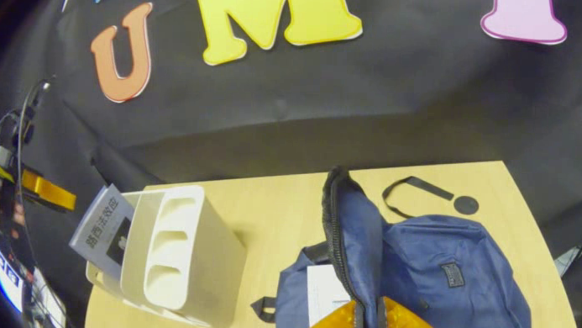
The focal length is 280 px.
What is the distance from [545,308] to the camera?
0.841 feet

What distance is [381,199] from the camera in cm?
61.0

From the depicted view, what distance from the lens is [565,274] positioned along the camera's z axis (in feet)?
2.114

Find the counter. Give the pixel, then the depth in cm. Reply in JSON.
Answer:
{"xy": [272, 214], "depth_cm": 68.4}

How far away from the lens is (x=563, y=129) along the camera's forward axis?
1.403ft

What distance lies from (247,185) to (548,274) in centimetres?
80.5

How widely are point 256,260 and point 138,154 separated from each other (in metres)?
0.628

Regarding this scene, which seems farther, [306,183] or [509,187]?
[306,183]

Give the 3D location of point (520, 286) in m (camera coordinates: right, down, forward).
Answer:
(0.395, 0.238, 0.316)

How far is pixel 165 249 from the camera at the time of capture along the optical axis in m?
0.454

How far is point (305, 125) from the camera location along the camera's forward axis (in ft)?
2.151

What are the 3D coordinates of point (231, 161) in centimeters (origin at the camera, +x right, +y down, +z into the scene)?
(-17.8, -1.2, 81.1)

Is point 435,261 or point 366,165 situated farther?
point 366,165

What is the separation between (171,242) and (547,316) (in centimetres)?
70.1

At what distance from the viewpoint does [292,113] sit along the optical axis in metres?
0.649

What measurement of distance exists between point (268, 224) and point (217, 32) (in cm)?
53.4

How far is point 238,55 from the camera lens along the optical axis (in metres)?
0.594

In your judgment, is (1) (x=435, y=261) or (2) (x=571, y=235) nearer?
(1) (x=435, y=261)
